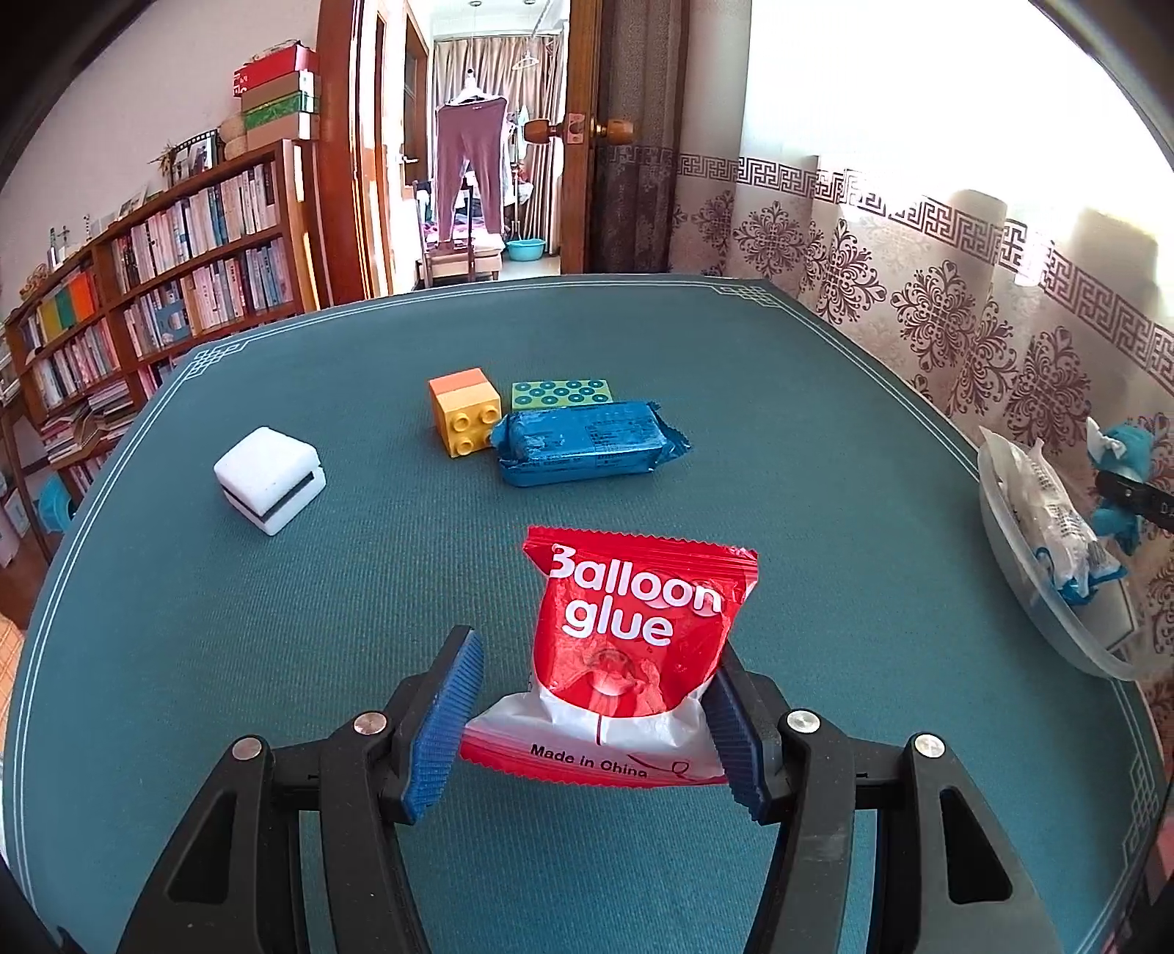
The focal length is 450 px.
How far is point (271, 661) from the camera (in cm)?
14.9
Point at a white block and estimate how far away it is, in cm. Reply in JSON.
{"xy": [271, 475], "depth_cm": 18.7}
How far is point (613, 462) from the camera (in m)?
0.226
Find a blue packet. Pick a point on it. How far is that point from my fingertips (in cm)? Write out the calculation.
Where the fingertips would meet: at (589, 633), depth ~ 13.1 cm
Blue packet: at (556, 445), depth ~ 21.9 cm
Forward = object depth - fingertip depth = 21.9 - 13.1 = 8.8 cm
Right of the fingertips ~ -1.6 cm
Down from the fingertips ~ -6.9 cm
Straight-line distance = sqrt(forward**2 + right**2 + down**2) = sqrt(8.8**2 + (-1.6)**2 + (-6.9)**2) = 11.3 cm
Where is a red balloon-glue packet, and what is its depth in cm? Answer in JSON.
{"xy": [637, 614], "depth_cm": 10.6}
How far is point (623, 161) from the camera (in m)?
0.781
